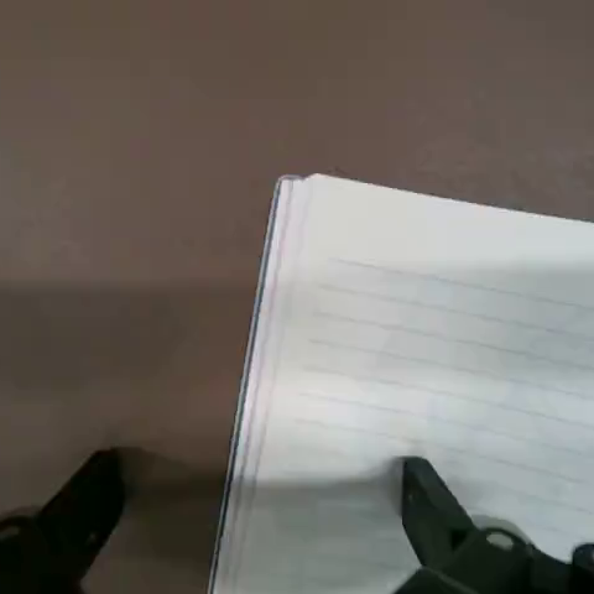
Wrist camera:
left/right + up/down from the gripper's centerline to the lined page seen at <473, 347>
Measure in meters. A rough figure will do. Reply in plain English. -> The offset is 0.06 metres right and 0.04 metres up.
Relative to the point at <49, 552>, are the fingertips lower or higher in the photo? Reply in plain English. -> The fingertips are higher in the photo.
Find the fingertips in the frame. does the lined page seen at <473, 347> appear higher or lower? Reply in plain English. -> The lined page seen at <473, 347> is higher in the frame.
